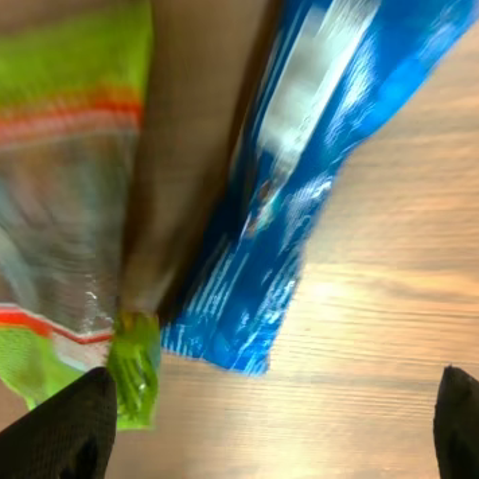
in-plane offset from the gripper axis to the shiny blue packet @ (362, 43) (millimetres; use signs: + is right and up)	26, 67
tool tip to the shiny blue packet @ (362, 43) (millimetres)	94
